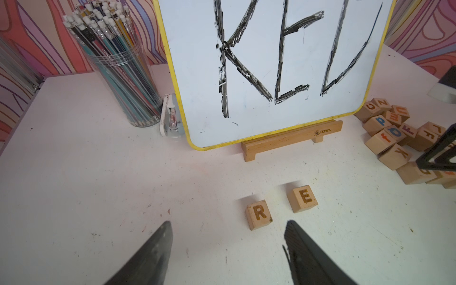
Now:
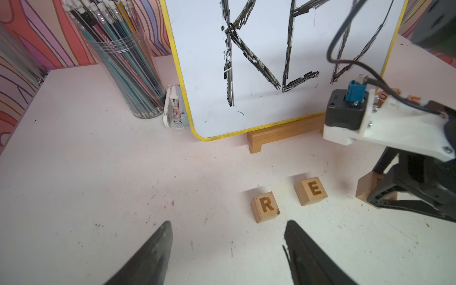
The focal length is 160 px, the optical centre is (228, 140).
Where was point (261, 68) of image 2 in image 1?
[254, 82]
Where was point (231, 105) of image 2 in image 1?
[225, 116]
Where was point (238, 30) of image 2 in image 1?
[232, 47]
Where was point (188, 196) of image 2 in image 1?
[184, 204]
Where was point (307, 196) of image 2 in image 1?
[298, 203]
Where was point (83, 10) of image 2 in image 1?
[83, 27]
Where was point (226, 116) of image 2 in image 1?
[221, 127]
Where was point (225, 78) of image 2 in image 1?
[220, 91]
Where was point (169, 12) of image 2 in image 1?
[167, 32]
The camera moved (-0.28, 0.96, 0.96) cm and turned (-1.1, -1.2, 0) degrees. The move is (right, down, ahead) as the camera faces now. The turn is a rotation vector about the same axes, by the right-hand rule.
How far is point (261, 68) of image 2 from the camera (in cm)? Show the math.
Same point in image 1: (254, 82)
Lens distortion: small, but non-square pixels can throw off triangulation
Depth ≈ 22.0 cm
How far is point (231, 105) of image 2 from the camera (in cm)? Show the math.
Same point in image 1: (225, 116)
Lens distortion: small
Without the rotation = (225, 116) rotated by (1.1, 1.2, 0) degrees = (228, 113)
Parallax in y = 113 - 105 = 8 px, too small to triangulate
Depth ≈ 23.2 cm
